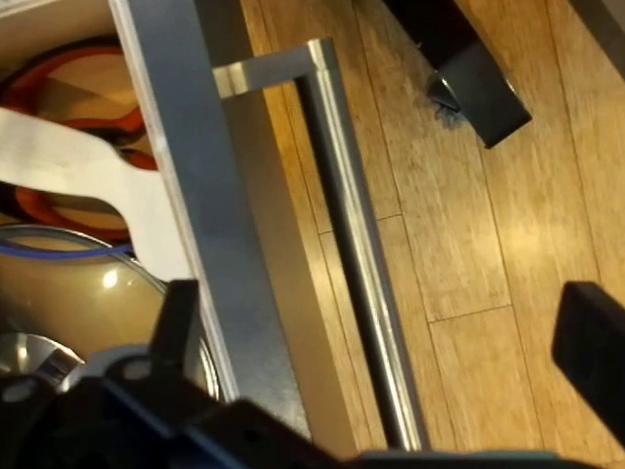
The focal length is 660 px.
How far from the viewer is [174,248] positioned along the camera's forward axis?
0.28 meters

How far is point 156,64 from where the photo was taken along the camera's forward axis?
190 millimetres

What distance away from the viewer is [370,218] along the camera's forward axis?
233 mm

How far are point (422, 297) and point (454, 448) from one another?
0.951 feet

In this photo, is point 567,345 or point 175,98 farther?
point 175,98

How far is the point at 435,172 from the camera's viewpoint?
1.13 m

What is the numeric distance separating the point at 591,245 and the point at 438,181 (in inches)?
10.90

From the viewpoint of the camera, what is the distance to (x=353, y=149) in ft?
0.74

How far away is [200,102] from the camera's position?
7.55 inches

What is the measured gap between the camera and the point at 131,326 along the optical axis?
318 mm

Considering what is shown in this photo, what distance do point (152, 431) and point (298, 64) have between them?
0.15 metres

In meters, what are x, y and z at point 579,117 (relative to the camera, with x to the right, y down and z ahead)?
(0.428, -0.189, 1.115)

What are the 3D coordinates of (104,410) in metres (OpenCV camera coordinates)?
(-0.035, 0.030, 0.109)

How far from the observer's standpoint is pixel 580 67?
109.9 centimetres

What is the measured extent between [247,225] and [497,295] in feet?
3.41

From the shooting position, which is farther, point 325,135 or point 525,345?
point 525,345

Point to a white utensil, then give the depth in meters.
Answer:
[31,148], 0.277 meters

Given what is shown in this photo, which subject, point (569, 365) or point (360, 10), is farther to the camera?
point (360, 10)
